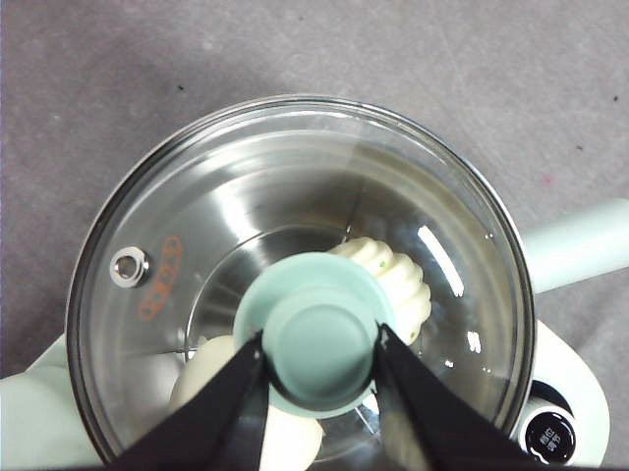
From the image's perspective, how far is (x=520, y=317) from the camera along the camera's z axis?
0.159 metres

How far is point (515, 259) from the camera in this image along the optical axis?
159mm

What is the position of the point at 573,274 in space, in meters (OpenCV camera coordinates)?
(0.108, 0.017, 0.193)

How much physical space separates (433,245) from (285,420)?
84mm

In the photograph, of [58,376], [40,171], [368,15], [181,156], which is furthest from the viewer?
[368,15]

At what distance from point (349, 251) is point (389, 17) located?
23.6 cm

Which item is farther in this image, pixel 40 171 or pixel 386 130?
pixel 40 171

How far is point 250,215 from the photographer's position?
0.174 m

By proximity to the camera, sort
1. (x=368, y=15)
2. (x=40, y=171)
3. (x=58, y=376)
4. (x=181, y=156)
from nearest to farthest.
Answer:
(x=181, y=156), (x=58, y=376), (x=40, y=171), (x=368, y=15)

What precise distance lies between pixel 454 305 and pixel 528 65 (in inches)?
9.98

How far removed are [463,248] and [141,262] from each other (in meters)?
0.116

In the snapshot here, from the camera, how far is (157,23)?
32.5 cm

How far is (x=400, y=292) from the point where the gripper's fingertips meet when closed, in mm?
54

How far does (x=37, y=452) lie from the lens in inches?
7.58

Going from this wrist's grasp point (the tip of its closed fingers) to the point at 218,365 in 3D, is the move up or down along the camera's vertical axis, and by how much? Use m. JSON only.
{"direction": "down", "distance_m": 0.020}

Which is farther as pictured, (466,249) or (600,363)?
(600,363)

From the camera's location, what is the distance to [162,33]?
324 mm

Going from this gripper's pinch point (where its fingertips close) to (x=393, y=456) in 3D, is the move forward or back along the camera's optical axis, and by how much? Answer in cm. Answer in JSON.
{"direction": "back", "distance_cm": 1.9}

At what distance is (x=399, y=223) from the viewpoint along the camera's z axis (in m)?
0.174

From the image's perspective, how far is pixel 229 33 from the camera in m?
0.327

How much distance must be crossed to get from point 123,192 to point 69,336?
50mm

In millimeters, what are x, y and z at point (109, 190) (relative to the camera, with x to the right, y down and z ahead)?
(-144, -31, 303)

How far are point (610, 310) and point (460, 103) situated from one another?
0.180 metres

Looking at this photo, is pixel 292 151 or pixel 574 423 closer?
pixel 292 151

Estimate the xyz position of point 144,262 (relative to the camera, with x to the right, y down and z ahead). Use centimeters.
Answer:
(-6.2, 0.9, 15.8)

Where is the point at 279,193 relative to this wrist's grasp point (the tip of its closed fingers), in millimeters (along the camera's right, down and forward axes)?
(-18, -46, 50)

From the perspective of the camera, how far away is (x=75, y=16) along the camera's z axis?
32.3 cm
